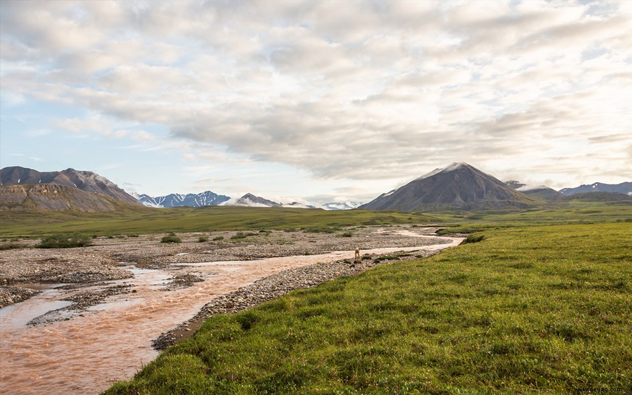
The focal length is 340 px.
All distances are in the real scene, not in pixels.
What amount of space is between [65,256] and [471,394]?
76.8 metres

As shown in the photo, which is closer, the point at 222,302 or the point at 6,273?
the point at 222,302

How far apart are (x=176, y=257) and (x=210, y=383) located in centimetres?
5903

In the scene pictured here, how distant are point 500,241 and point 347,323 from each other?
142ft

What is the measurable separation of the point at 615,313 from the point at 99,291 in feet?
139

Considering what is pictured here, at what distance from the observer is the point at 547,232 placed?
61125 mm

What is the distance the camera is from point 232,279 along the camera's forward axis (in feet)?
137

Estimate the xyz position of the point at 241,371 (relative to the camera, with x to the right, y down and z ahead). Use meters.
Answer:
(-3.10, 7.20, 14.23)

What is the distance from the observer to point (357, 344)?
1577 cm

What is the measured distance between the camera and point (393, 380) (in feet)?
39.3

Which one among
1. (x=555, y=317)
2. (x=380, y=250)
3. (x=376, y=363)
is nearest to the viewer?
(x=376, y=363)

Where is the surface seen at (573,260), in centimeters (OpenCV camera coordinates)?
(2226, 541, 2975)

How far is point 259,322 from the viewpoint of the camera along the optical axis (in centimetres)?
2070

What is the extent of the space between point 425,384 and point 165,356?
12.0 metres

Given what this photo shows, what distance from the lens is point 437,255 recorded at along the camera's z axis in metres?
42.3

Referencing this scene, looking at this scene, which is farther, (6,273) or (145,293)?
(6,273)

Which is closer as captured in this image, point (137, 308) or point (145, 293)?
point (137, 308)

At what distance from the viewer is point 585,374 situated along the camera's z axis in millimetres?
11109

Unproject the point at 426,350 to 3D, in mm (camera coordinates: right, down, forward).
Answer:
(4531, 6273, 14086)

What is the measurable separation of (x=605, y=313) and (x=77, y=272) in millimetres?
55453

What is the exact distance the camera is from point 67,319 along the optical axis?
86.9 feet

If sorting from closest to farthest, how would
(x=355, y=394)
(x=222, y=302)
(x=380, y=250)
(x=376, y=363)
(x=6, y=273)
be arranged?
(x=355, y=394)
(x=376, y=363)
(x=222, y=302)
(x=6, y=273)
(x=380, y=250)

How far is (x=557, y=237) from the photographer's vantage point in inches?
1822
